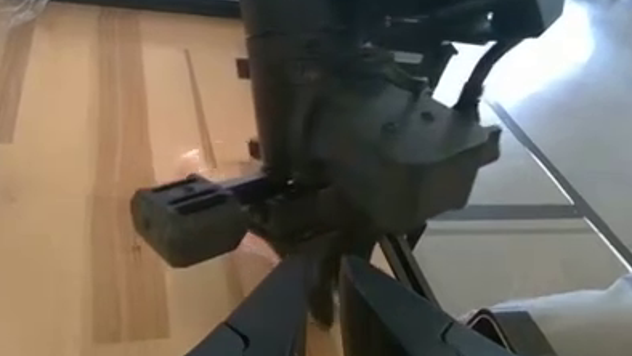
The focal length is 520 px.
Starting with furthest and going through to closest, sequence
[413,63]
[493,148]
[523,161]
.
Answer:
1. [523,161]
2. [413,63]
3. [493,148]

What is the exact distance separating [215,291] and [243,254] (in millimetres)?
32

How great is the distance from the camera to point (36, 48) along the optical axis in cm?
41.1

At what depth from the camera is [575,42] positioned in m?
3.38

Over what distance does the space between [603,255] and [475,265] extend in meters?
0.53

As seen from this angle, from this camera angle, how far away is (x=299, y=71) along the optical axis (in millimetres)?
218

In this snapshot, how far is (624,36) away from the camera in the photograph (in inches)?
146.85

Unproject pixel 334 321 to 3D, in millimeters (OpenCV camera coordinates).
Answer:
(10, 80, 292)

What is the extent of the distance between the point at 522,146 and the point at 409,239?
2.00 metres

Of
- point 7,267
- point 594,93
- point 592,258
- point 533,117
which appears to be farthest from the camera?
point 594,93

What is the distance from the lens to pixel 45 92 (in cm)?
37.4

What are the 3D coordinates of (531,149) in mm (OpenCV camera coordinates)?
(894, -117, 2225)

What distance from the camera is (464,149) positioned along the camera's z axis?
0.647 feet

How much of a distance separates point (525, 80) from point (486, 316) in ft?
8.95

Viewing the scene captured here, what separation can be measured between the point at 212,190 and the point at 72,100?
220mm

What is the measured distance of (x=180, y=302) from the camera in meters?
0.27

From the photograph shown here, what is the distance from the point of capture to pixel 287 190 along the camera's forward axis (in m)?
0.23

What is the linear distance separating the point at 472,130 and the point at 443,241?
1496 millimetres

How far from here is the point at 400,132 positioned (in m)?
0.20

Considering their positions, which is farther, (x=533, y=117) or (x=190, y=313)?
(x=533, y=117)

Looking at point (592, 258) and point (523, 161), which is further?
point (523, 161)

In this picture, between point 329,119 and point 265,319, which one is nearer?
point 265,319

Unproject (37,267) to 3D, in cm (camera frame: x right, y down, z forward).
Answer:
(-14.8, 4.7, 26.4)
